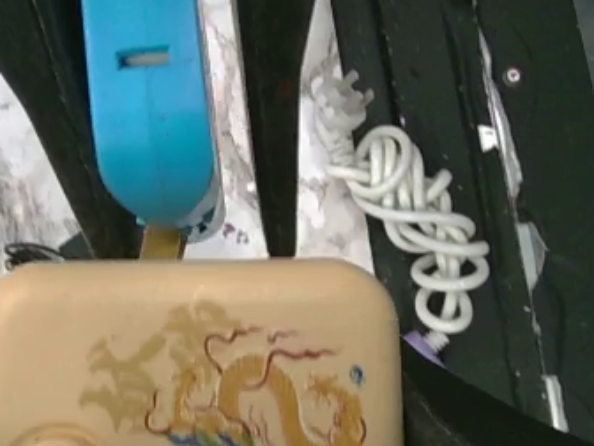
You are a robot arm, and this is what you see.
Let me know the depth of point (434, 39).
47.6 centimetres
Check which of point (400, 107) and point (168, 248) is farther from the camera.
point (400, 107)
Tell me which of point (469, 172) and point (126, 30) sits nearer to the lens.
point (126, 30)
Which has the larger distance to the camera, point (89, 308) or point (423, 273)?
point (423, 273)
What is the direct line distance between point (400, 107) and point (434, 39)?
5.0 centimetres
Next, the distance between point (168, 248) and point (469, 172).
37.7 centimetres
Calculate the distance from point (89, 308) to point (423, 273).
37.6 centimetres
